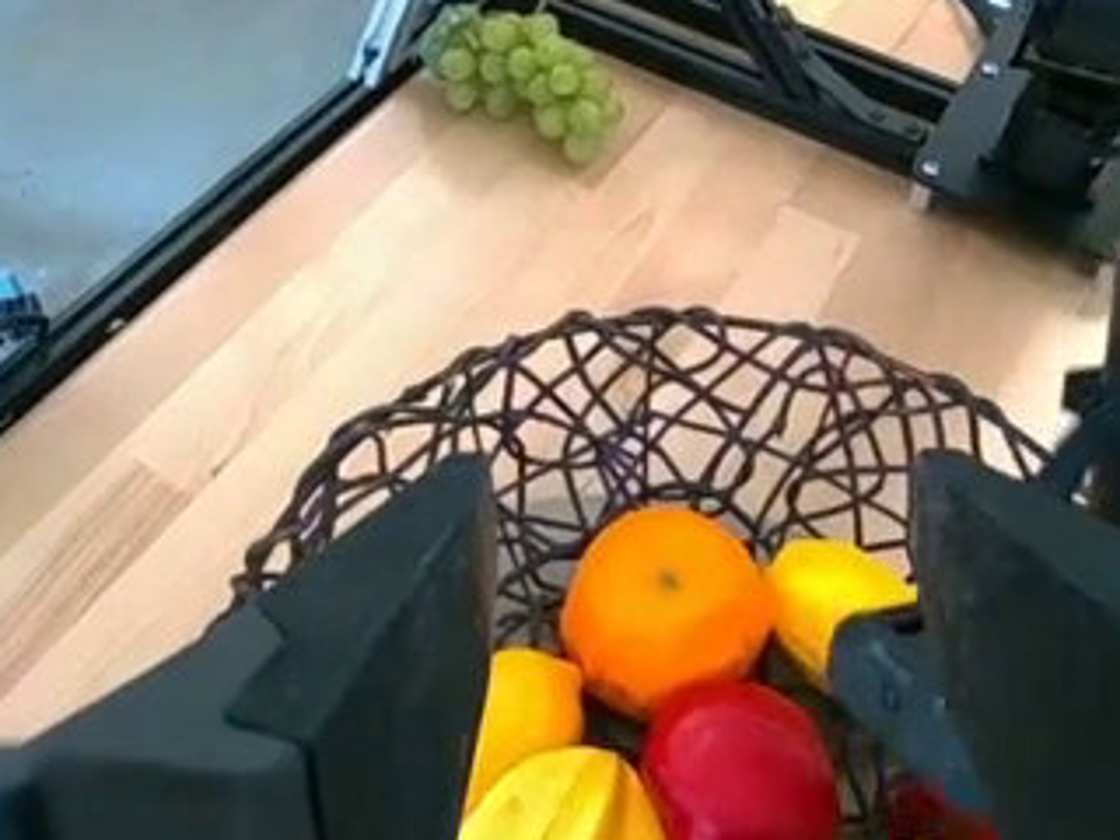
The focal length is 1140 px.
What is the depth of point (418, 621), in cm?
7.7
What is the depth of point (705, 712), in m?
0.374
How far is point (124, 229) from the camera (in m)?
1.744
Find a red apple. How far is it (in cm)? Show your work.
Pixel: (736, 768)
Endpoints: (662, 818), (830, 759)
Size in the image = sqrt((830 - 662)^2 + (818 - 759)^2) = 178 px
True size: about 5.8 cm
Distance = focal length * true size / size in the image = 1140 * 5.8 / 178 = 37.1 cm
